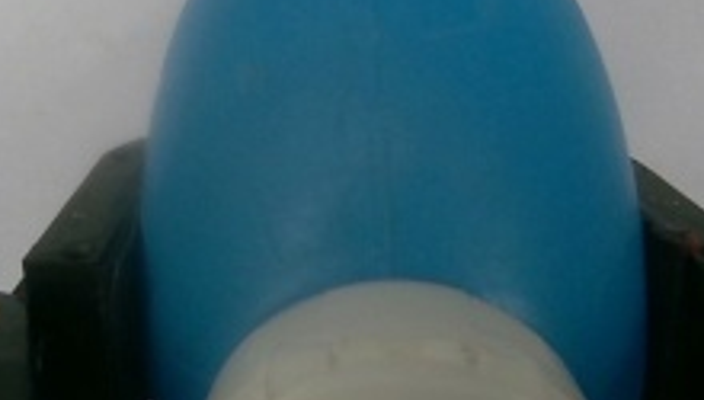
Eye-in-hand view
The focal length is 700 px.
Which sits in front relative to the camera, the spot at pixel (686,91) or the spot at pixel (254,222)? the spot at pixel (254,222)
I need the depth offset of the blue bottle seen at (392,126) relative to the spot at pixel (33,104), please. -15.6 cm
